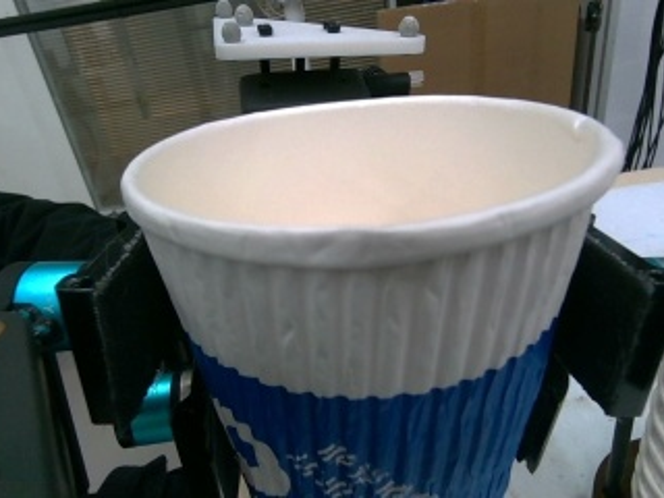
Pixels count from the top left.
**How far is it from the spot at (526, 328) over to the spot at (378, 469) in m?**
0.03

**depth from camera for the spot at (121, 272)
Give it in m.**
0.07

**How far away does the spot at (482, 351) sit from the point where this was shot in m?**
0.06

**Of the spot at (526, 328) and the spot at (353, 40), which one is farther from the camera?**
spot at (353, 40)

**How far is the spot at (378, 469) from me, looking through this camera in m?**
0.07

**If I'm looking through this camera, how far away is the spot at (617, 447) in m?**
0.21

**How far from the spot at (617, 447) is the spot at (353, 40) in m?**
0.21

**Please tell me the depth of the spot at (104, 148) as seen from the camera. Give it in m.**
2.42

